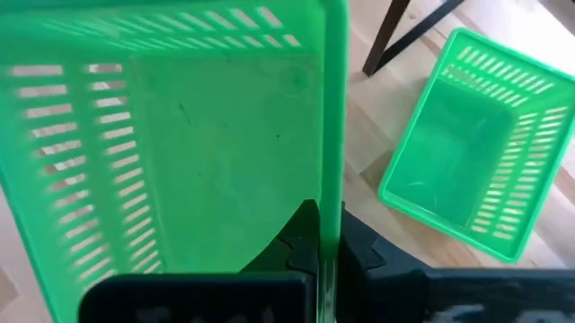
Where along the depth axis is the spot at (503, 99), counting from the camera? Reply in plain English.
Answer:
Roughly 26.9 cm from the viewpoint.
Give the 3D distance separating the spot at (403, 110) and the spot at (462, 69). Reply in plain English.
Answer:
roughly 6.0 cm
the depth at the spot at (462, 69)? Reply in plain English.
Answer:
Looks like 26.0 cm.
Does the spot at (92, 220) appear closer to the camera than the spot at (403, 110) in this picture? Answer yes or no.
Answer:
yes
How far off is the spot at (418, 283) from whoever took this picture? Reply in plain English.
Answer:
About 4.1 cm.
In the actual world, the spot at (427, 91) is how far from the spot at (91, 198)? Reply in plain English.
Answer:
The distance is about 23.4 cm.
How far is the spot at (427, 91) from me, looking through this camera? Reply in plain English.
Answer:
Roughly 22.9 cm from the viewpoint.
How far back from the lens is the spot at (91, 198)? Reply in plain English.
Answer:
Close to 14.2 cm.
